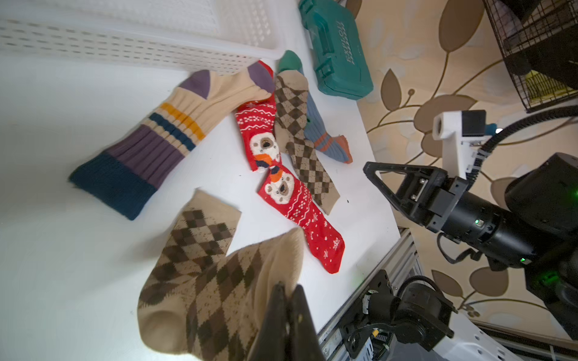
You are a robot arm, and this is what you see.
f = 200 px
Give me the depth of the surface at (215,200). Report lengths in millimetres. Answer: ~299 millimetres.
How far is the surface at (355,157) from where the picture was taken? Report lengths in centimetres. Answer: ~55.2 centimetres.
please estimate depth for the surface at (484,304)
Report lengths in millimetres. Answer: ~575 millimetres.
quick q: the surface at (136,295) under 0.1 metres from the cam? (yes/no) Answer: No.
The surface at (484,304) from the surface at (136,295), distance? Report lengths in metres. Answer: ~0.825 metres.
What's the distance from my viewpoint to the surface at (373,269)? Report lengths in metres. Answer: ~0.498 metres.
